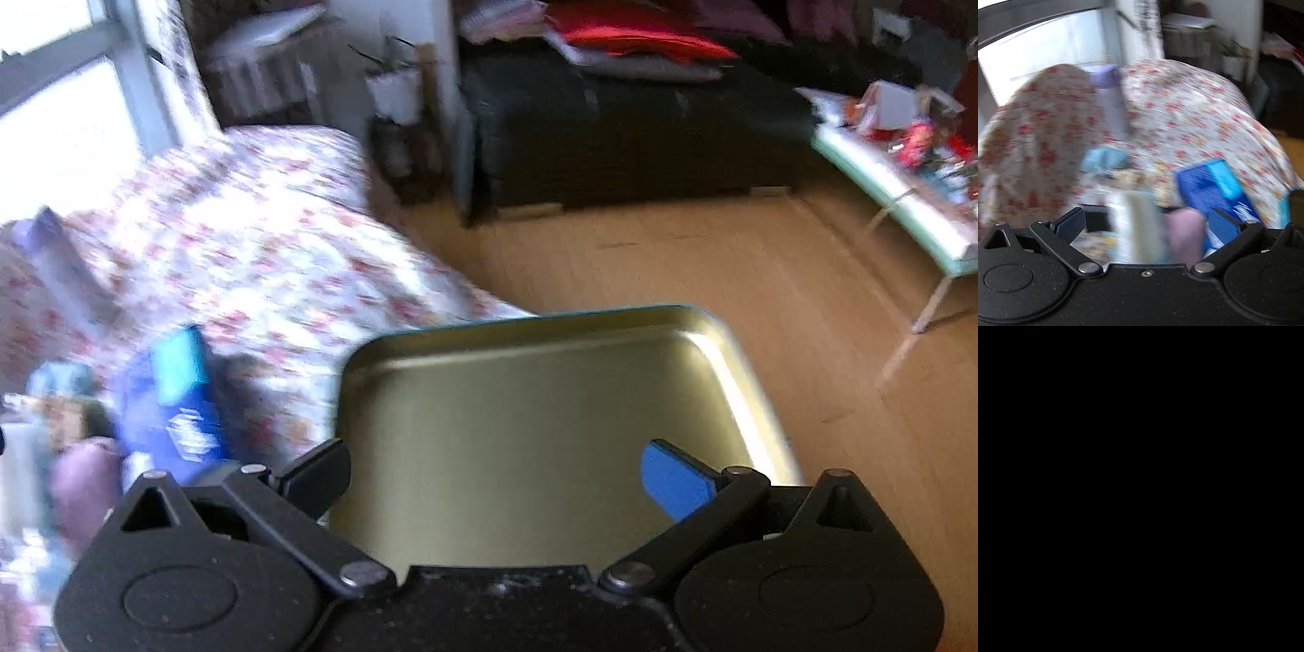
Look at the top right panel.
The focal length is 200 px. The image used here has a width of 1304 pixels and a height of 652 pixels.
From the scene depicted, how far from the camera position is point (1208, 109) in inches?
20.07

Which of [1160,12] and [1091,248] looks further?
[1160,12]

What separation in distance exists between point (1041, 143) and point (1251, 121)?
49.1 centimetres

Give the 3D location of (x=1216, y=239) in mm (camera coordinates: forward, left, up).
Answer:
(221, -94, -97)

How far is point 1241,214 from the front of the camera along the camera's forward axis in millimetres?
238

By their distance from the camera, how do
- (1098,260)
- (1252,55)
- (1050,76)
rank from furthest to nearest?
1. (1252,55)
2. (1050,76)
3. (1098,260)

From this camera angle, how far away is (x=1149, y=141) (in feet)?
1.486

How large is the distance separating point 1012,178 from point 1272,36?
1547mm

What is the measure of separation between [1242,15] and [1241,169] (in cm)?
101.9

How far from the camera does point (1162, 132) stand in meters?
0.467

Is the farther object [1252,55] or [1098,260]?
[1252,55]

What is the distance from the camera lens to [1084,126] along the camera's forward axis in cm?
45.5

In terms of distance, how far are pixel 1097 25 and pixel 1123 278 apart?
4.777 feet

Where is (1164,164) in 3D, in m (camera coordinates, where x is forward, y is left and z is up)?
(0.398, -0.048, -0.002)

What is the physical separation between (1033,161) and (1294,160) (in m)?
1.110

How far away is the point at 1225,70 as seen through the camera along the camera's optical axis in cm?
96.4

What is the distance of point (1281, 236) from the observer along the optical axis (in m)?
0.070

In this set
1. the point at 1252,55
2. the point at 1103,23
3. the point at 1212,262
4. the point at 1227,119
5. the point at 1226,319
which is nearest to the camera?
the point at 1226,319

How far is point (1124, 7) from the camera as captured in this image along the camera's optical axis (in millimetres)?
948

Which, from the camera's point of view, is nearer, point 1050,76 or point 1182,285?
point 1182,285

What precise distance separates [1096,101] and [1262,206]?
0.459m

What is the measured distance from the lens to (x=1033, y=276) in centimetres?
5.0

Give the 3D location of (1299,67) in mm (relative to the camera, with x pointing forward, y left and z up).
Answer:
(742, -889, 547)
